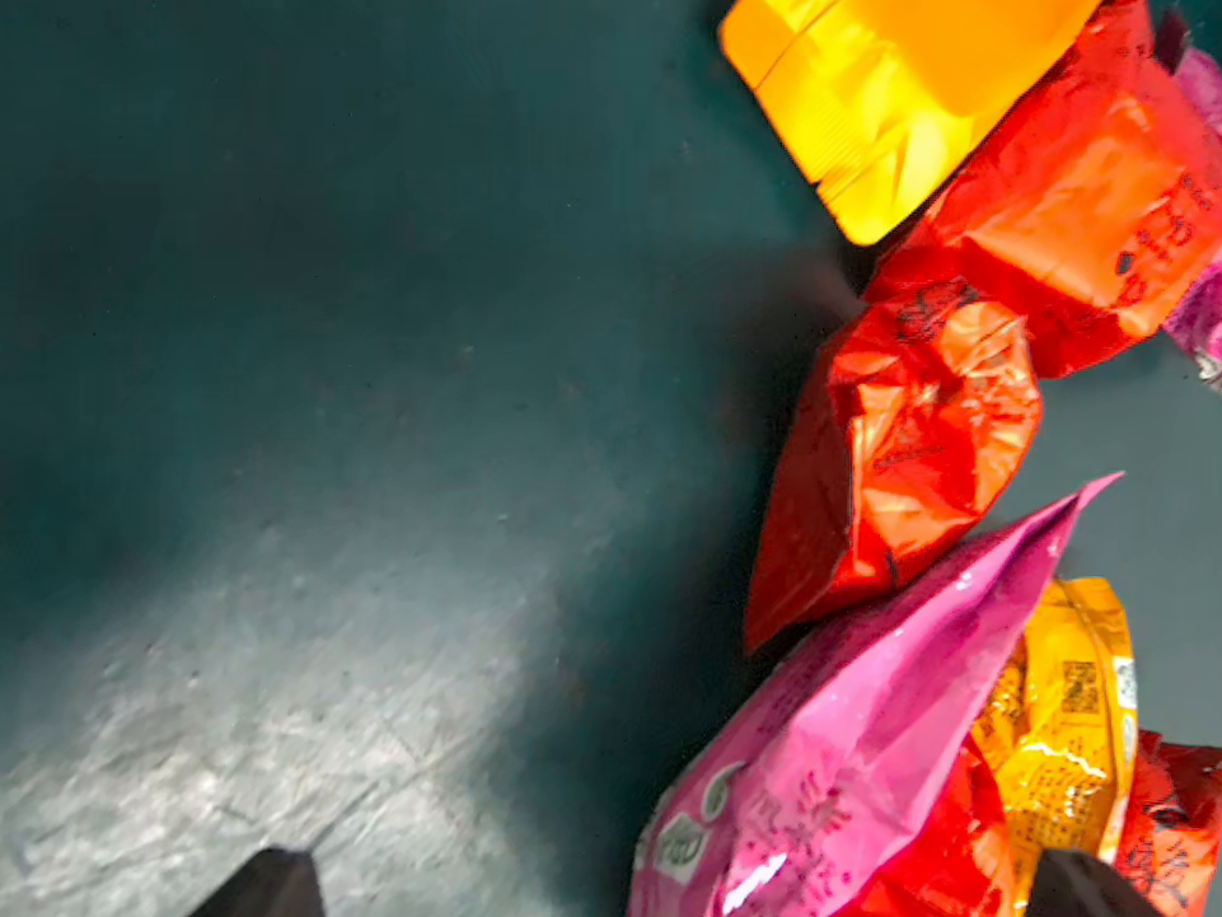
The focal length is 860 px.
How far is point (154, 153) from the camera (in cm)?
12.0
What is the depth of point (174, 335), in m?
0.124
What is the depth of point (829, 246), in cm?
19.0
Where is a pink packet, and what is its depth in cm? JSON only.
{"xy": [805, 798], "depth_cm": 14.9}
